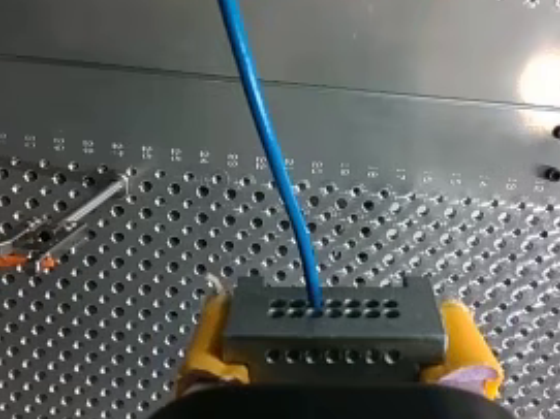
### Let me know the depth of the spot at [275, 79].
Looks like 16.8 inches.

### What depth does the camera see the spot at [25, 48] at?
Looks like 17.0 inches.

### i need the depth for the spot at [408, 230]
17.7 inches, roughly.

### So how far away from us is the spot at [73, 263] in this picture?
It's 18.6 inches away.

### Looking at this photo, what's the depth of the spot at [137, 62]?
The depth is 16.9 inches.

